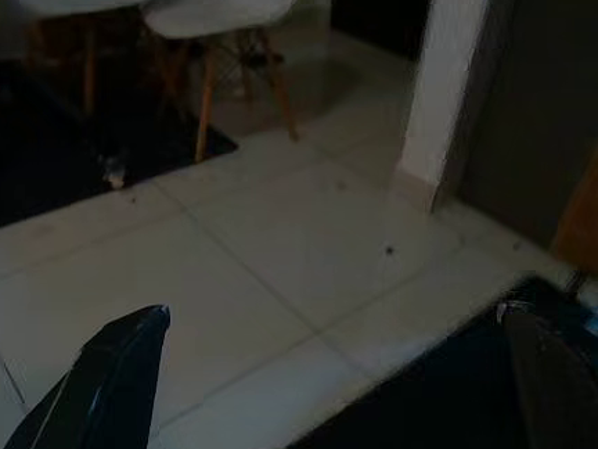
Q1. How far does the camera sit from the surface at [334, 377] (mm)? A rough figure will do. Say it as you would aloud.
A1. One thousand eighty-three millimetres

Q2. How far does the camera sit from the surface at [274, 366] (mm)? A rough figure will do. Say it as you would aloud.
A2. One thousand one hundred millimetres

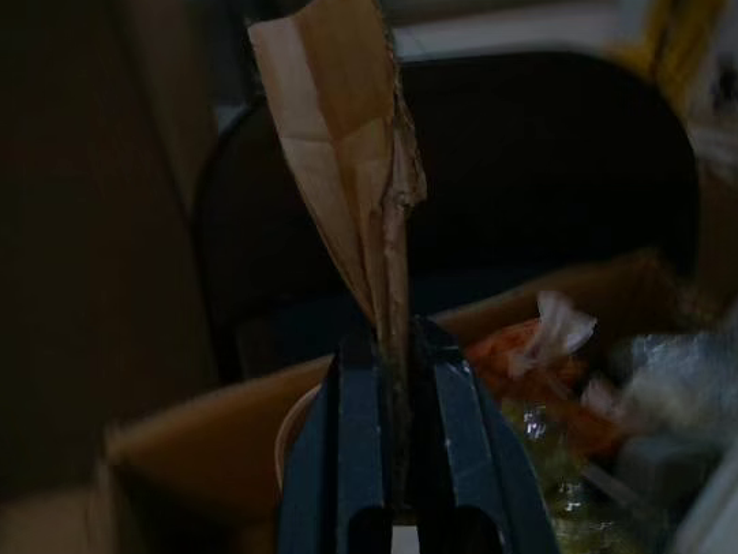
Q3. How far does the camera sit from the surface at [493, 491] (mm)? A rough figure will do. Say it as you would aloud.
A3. Seventy millimetres

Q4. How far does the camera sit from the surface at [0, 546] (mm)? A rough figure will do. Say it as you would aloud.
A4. Eight hundred seventy-nine millimetres

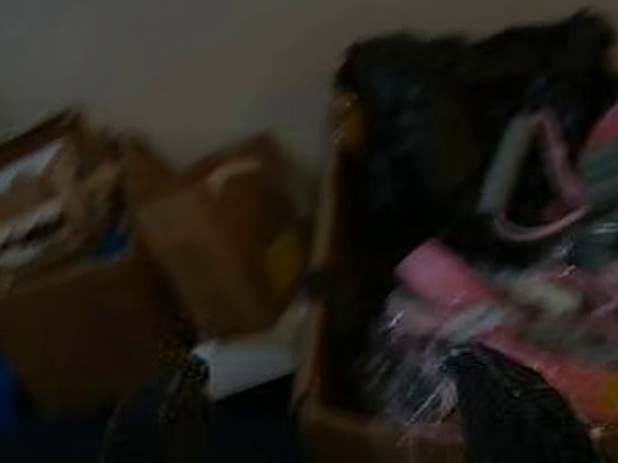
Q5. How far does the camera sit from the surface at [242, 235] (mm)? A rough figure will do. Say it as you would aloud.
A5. Nine hundred forty-nine millimetres

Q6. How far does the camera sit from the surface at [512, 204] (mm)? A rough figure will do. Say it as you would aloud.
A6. Seven hundred thirty-seven millimetres

